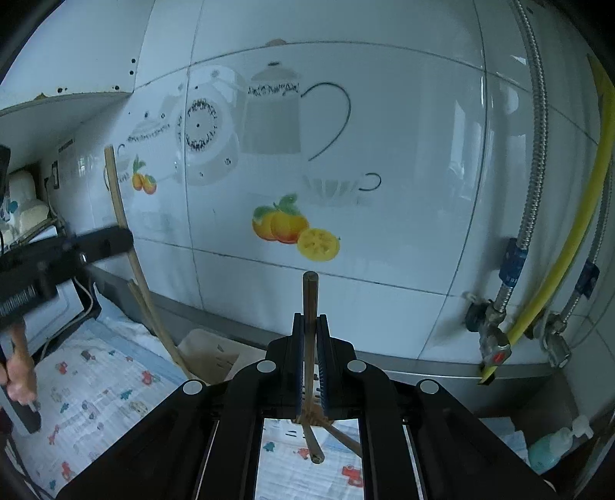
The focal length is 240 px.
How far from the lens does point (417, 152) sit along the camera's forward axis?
0.183m

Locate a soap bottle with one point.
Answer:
(550, 450)

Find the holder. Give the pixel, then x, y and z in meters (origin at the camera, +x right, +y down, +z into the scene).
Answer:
(215,352), at (-0.117, 0.116, 0.272)

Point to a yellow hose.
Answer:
(569, 239)

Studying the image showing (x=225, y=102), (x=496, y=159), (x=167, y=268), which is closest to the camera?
(x=496, y=159)

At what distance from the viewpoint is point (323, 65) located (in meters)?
0.167

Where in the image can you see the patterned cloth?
(96,396)

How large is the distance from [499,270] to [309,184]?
0.762 feet

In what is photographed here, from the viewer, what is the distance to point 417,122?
0.559 feet

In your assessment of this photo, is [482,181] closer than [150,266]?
Yes

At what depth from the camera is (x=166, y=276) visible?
0.344 meters

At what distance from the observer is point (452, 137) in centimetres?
16.6

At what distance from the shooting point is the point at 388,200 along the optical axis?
0.210 meters

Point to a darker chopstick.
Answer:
(309, 296)

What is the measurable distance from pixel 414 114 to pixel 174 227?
0.321 m

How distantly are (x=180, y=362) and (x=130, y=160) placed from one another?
303 millimetres

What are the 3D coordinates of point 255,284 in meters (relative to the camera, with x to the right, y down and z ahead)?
(-0.065, 0.029, 0.296)

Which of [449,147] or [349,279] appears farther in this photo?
[349,279]

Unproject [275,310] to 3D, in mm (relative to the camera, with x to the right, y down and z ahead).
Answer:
(-41, 64, 306)

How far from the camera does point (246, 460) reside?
0.134ft

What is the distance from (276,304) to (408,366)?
19.5cm

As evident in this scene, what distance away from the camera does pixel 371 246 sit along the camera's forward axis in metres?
0.234

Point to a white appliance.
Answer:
[27, 215]
